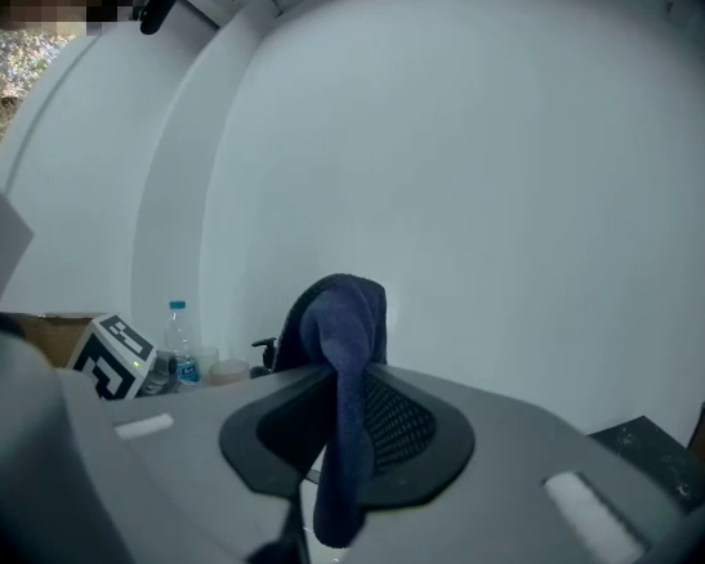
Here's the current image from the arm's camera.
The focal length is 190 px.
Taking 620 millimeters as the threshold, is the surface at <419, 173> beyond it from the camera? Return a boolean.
False
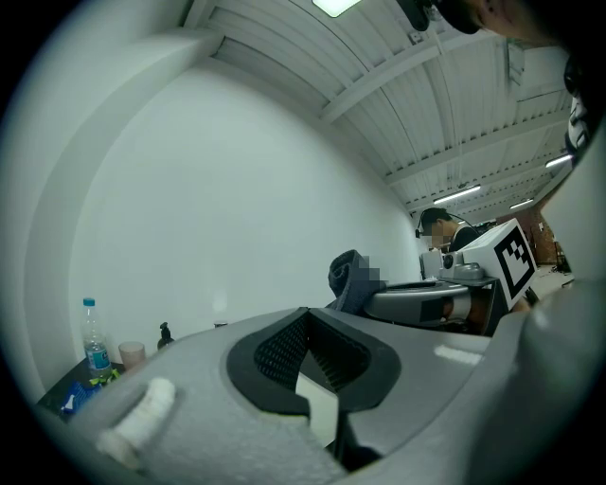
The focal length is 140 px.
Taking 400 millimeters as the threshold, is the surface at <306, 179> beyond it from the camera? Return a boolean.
True
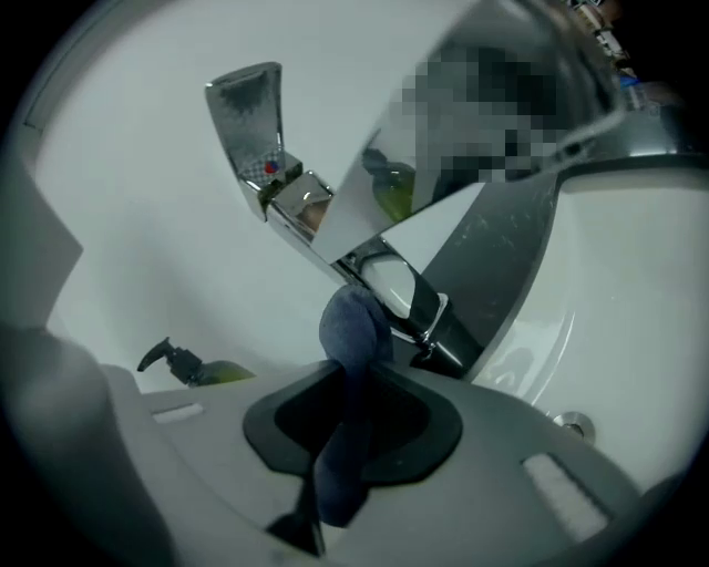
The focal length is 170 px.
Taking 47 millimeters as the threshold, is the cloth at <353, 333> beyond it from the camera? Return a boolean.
True
